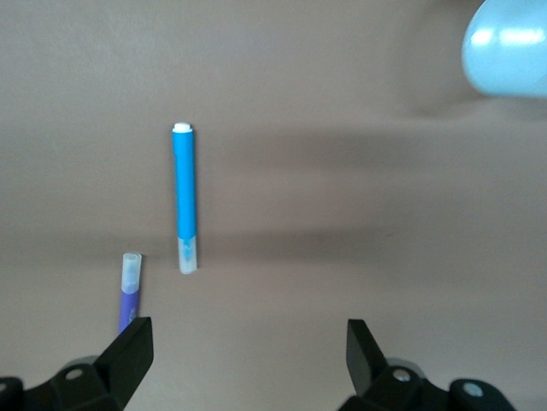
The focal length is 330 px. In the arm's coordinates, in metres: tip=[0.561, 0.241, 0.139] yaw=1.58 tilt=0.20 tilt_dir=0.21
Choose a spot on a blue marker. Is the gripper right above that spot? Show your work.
Blue marker: pixel (183, 133)
Where the gripper would land: (255, 223)
Error right in the image ~ -0.054 m
Error up in the image ~ 0.082 m
Image right, in the arm's axes = (cos(yaw), sin(yaw)) = (cos(1.58), sin(1.58)) = (-0.009, 1.000)
Image up, in the arm's axes = (-sin(yaw), cos(yaw)) = (-1.000, -0.009)
Move = error right * image right + error up * image up = -0.054 * (-0.009, 1.000) + 0.082 * (-1.000, -0.009) = (-0.082, -0.055) m
New position = tip + move = (0.561, 0.241) + (-0.082, -0.055) = (0.479, 0.186) m
Distance to move = sqrt((-0.082)**2 + (-0.055)**2) = 0.099 m
Lined up (within 0.02 m)? 0.099 >= 0.02, so no
